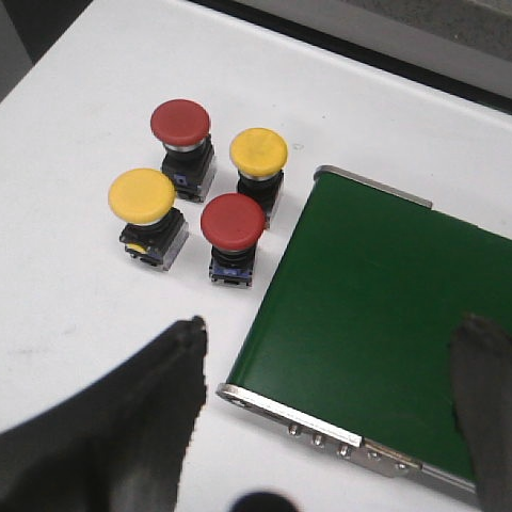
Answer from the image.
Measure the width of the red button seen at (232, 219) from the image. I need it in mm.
~37mm
